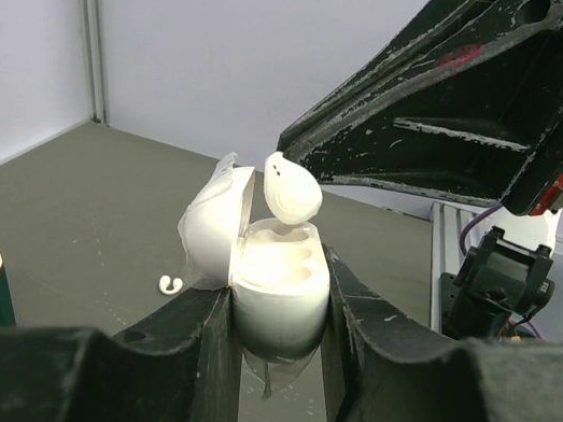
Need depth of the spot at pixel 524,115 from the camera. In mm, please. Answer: 137
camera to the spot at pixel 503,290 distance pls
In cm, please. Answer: 43.5
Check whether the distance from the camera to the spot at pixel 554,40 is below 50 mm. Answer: No.
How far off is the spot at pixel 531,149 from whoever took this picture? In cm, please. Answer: 13.7
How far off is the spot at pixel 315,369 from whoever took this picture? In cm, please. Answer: 46.0
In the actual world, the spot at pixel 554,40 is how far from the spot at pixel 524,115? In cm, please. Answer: 2.4
